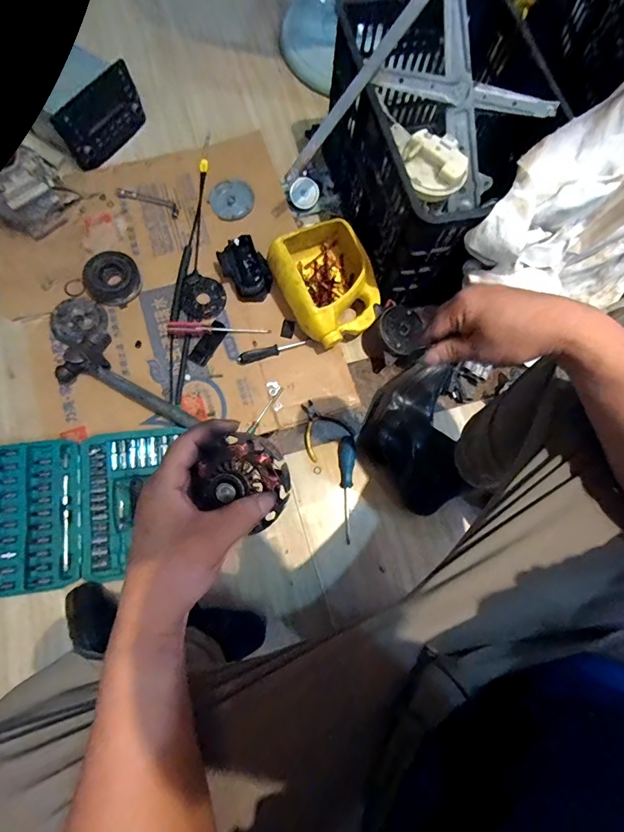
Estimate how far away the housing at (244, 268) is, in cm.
81.6
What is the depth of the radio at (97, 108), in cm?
88.9
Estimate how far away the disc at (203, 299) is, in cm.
81.9
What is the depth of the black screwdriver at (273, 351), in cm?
80.5
